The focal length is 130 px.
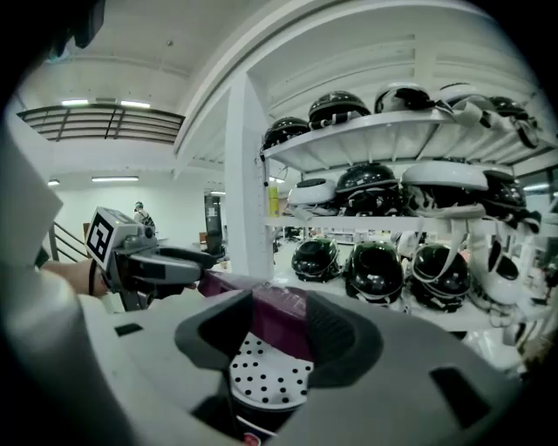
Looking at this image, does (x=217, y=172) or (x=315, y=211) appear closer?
(x=315, y=211)

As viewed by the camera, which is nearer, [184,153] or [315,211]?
[315,211]

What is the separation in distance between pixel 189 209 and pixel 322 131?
414.0cm

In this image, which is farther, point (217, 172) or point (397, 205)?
point (217, 172)

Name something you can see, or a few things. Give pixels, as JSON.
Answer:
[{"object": "dark railing", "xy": [95, 123]}]

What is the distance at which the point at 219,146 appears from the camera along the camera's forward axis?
223.6 centimetres

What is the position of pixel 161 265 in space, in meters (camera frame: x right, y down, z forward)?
(-0.137, 0.048, 0.120)

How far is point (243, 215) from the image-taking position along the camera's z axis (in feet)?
2.51

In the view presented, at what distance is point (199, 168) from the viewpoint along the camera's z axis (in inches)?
106.85

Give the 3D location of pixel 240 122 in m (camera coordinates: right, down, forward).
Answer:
(-0.259, -0.675, 0.723)

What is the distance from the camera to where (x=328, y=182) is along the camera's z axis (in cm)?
67.3

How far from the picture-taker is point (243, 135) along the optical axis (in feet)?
2.38

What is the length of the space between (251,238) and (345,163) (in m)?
0.92

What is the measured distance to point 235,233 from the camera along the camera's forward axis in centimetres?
83.5

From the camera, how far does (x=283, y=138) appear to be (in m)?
0.64

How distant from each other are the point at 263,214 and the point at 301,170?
0.62 meters

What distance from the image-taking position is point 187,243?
135.49 inches

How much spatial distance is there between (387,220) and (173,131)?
4.02 m
